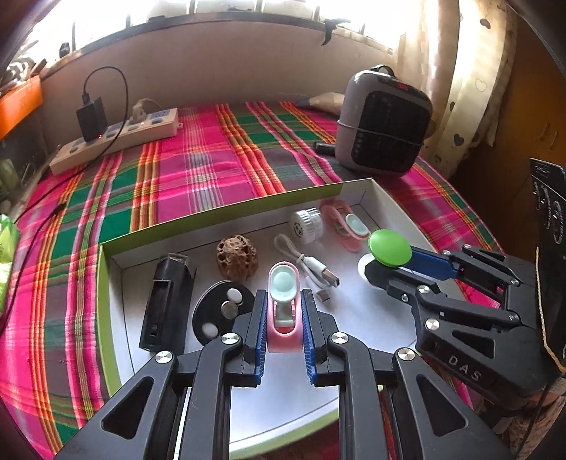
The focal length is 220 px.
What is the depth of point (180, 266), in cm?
12.9
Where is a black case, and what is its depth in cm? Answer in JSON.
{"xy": [168, 300], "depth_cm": 11.3}
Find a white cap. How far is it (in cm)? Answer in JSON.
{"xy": [307, 226], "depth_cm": 16.0}
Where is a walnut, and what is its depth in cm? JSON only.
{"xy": [236, 260], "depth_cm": 13.5}
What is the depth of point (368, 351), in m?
0.070
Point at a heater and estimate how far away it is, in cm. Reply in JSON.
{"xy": [383, 123], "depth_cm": 20.2}
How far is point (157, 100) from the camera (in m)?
0.331
